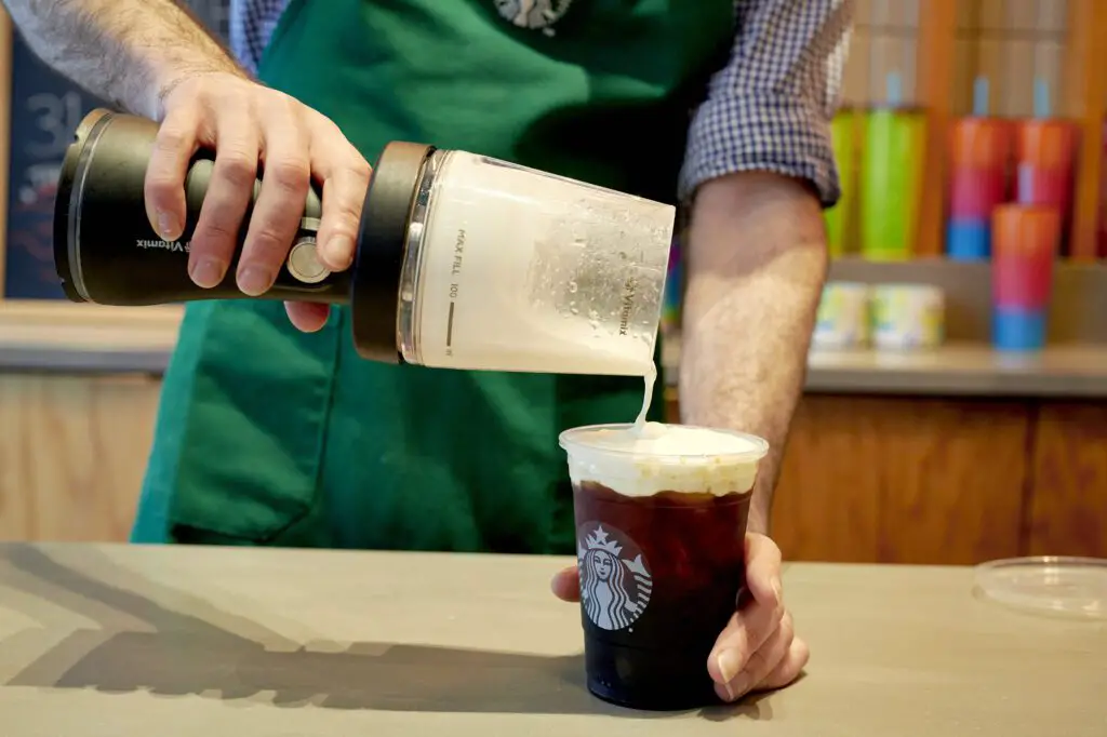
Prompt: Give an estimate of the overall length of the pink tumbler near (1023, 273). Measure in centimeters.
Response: around 15.4 cm

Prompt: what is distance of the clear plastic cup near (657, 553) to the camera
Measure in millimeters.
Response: About 812 mm.

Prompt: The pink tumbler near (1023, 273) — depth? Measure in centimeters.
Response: Close to 191.0 cm.

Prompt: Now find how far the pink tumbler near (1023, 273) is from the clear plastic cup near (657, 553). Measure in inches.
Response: Close to 47.2 in.

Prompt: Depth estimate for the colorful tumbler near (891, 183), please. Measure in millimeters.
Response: It's 1971 mm away.

